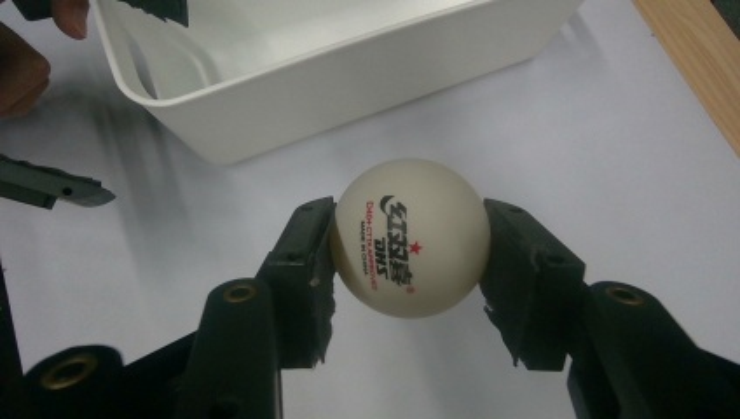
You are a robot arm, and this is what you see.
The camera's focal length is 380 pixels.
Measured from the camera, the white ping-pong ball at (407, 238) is 8.1 cm away.
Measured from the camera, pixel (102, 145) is 25.8 cm away.
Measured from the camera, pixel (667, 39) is 32.1 cm away.
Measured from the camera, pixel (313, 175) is 26.1 cm away.
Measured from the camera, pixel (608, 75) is 29.7 cm away.
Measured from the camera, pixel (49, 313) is 22.9 cm away.
